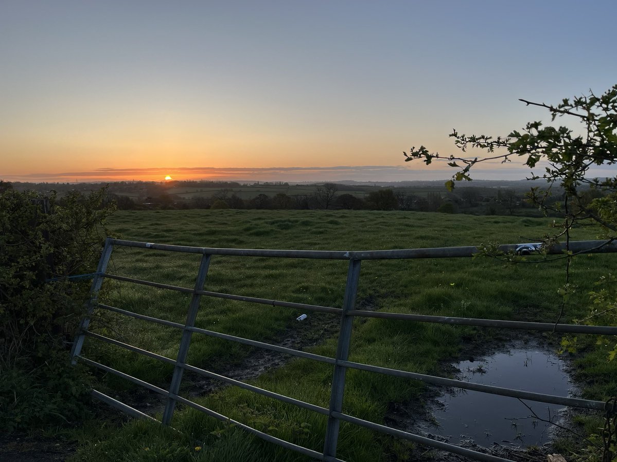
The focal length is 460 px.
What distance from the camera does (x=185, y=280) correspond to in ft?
39.4

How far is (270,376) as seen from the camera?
581 centimetres

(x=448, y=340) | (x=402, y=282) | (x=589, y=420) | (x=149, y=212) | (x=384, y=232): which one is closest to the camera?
(x=589, y=420)

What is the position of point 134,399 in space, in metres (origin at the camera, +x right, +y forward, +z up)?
(-1.98, 5.24, -1.92)

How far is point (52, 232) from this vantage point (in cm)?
519

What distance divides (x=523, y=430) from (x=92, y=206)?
523 centimetres

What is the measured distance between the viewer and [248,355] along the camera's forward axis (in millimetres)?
6810

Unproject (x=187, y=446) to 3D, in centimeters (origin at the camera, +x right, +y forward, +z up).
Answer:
(-88, 336, -158)

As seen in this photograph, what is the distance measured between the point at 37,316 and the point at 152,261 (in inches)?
413

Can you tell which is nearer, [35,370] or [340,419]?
[340,419]

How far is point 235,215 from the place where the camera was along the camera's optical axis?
2874cm

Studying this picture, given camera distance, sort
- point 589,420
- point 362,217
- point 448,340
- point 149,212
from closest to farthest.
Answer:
1. point 589,420
2. point 448,340
3. point 362,217
4. point 149,212

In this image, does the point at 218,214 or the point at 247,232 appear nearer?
the point at 247,232

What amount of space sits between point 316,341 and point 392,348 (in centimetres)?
145

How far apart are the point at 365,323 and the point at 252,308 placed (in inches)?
88.4

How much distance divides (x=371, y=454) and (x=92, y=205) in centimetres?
407

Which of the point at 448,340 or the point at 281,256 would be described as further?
the point at 448,340

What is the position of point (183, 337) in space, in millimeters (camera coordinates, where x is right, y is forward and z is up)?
(-1097, 4044, -940)

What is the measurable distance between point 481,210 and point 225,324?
3241 centimetres

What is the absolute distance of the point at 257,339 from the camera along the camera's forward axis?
7298 millimetres

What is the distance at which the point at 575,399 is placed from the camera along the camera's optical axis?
7.04 ft

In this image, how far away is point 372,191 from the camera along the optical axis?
41.8 m

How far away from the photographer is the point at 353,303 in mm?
3031
